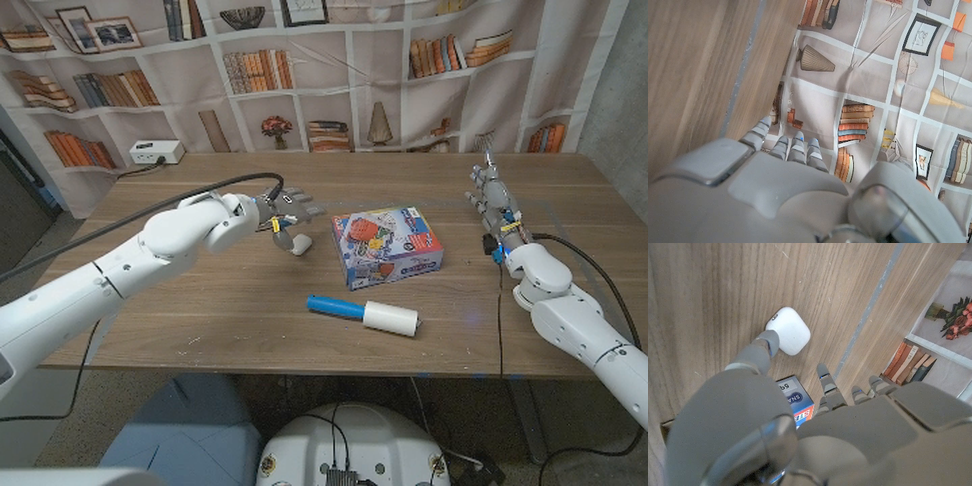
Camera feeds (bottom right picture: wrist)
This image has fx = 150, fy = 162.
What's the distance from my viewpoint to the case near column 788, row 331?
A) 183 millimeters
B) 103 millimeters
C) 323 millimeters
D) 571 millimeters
A) 183 millimeters
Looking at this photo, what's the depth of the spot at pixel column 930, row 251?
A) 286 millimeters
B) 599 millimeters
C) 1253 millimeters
A) 286 millimeters
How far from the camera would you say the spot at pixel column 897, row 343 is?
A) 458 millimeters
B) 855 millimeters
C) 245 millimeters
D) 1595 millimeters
A) 458 millimeters
